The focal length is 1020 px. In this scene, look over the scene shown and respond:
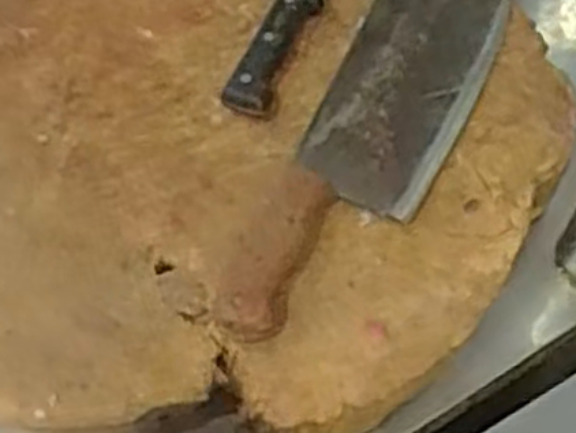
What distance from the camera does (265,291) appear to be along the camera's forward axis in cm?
68.3

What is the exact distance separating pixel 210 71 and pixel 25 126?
146 mm

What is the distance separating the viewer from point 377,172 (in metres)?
0.72

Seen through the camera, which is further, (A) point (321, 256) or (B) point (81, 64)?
(B) point (81, 64)

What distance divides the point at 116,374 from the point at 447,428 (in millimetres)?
259

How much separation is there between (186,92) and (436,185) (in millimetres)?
205

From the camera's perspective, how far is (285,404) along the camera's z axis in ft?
2.12

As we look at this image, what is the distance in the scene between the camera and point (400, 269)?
695 mm

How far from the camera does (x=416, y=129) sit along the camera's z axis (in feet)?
2.46

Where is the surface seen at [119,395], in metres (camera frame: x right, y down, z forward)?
(-0.106, 0.113, 0.656)

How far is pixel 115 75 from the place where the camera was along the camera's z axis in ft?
2.56

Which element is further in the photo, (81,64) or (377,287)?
(81,64)

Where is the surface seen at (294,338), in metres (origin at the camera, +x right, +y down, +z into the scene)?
(0.004, 0.079, 0.671)

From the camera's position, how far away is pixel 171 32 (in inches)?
32.24

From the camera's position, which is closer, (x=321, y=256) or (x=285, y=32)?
(x=321, y=256)

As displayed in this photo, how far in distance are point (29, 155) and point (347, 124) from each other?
23.7 centimetres

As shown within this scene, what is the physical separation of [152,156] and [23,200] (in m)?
0.10

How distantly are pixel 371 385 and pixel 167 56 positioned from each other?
1.040 ft

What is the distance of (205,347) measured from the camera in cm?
67.6

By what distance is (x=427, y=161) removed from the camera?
737mm

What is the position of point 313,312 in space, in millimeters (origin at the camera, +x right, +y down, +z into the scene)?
(17, 63, 679)
